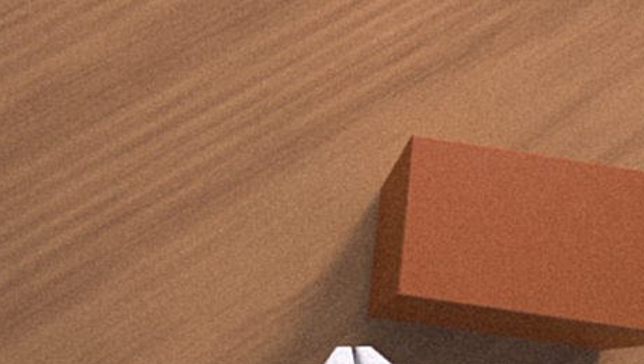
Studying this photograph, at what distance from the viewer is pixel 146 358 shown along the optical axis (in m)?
0.221

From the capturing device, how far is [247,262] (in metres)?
0.232

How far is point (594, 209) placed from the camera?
0.188 m

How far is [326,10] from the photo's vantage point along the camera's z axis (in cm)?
26.3

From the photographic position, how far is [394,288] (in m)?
0.183

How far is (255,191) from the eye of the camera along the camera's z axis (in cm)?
24.0

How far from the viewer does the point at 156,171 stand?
23.9cm
